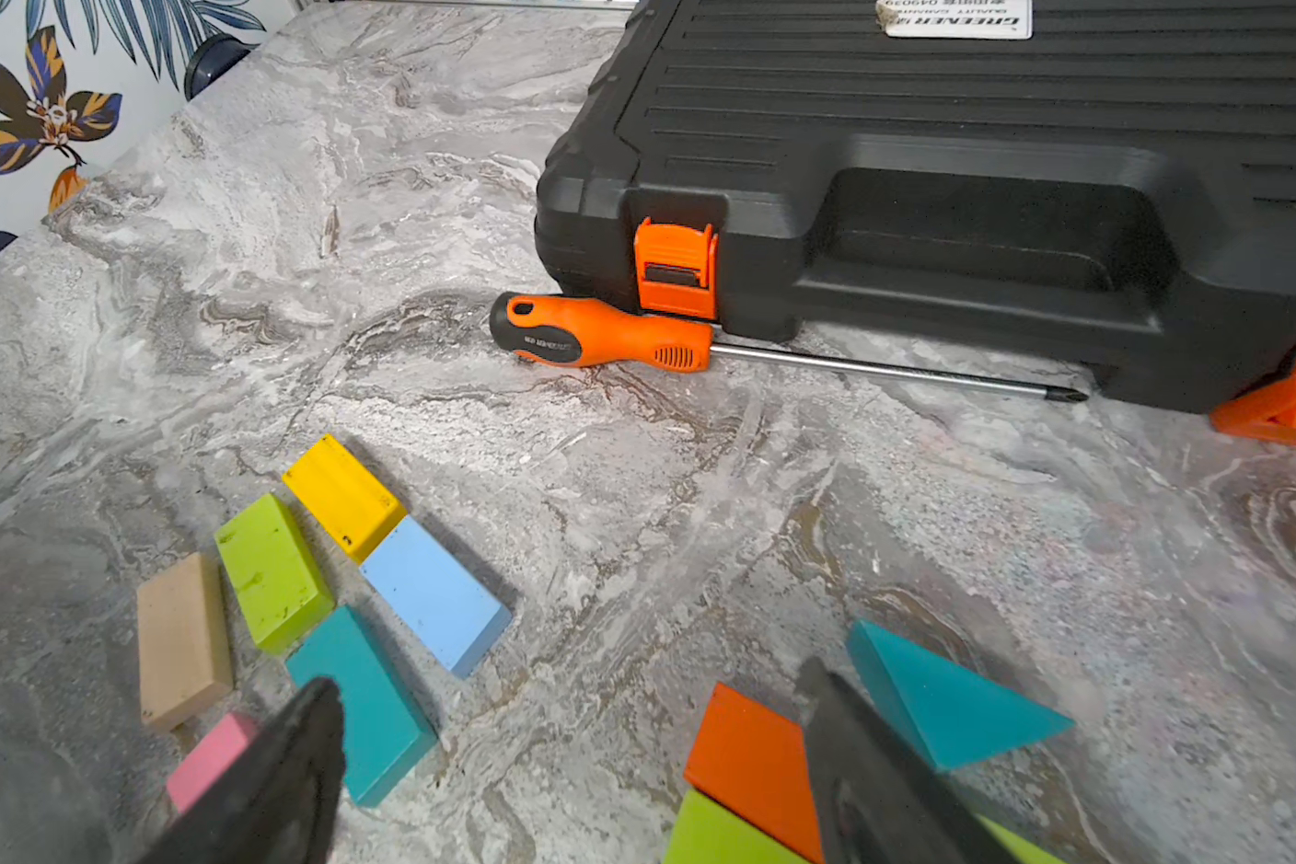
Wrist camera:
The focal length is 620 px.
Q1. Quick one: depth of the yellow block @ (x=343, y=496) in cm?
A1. ~28.0 cm

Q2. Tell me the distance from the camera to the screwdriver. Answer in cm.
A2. ~29.2 cm

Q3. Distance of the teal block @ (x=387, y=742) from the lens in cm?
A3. ~21.5 cm

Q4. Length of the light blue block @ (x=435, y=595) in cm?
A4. ~6.3 cm

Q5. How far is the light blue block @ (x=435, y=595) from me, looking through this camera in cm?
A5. ~24.3 cm

